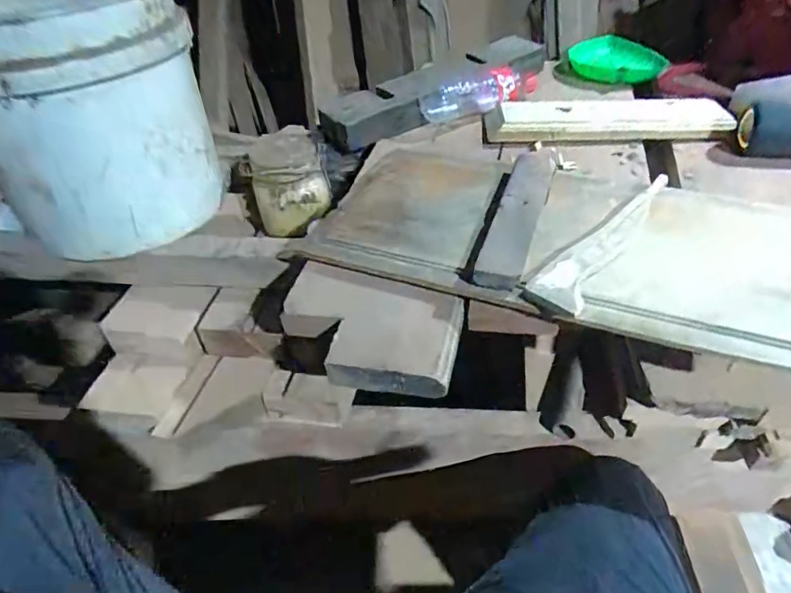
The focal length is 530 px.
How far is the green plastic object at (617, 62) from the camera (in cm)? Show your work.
Opposite edges: (566, 53), (668, 67)
Physical span ≈ 19.4 cm
Span in the image = √((668 − 566)² + (67 − 53)²) = 103 px
Distance from the camera = focal length × physical span ÷ span in the image = 530 × 19.4 ÷ 103 = 99.8 cm
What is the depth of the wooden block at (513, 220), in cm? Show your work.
Opposite edges: (539, 150), (492, 289)
Physical span ≈ 16.6 cm
Span in the image = √((539 − 492)² + (289 − 150)²) = 147 px
Distance from the camera = focal length × physical span ÷ span in the image = 530 × 16.6 ÷ 147 = 59.9 cm
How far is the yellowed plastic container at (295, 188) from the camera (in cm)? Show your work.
Opposite edges: (270, 133), (300, 235)
Physical span ≈ 16.2 cm
Span in the image = √((300 − 270)² + (235 − 133)²) = 106 px
Distance from the camera = focal length × physical span ÷ span in the image = 530 × 16.2 ÷ 106 = 81.0 cm
